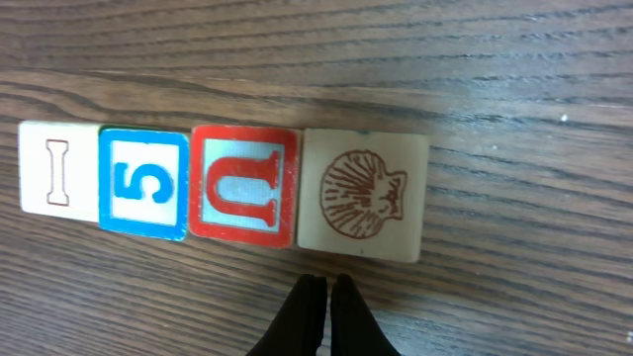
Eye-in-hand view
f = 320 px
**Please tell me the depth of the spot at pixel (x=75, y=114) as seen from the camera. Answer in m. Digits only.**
0.130

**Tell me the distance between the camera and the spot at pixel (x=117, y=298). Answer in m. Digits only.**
0.132

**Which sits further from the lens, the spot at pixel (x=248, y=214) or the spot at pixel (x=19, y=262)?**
spot at pixel (x=19, y=262)

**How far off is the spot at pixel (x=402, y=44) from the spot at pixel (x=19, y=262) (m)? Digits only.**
0.184

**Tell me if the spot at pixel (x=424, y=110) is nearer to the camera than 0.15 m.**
Yes.

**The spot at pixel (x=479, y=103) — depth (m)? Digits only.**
0.095

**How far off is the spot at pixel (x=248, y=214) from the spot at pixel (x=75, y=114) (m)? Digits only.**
0.101

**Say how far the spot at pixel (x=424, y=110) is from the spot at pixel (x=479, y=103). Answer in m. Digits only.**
0.016

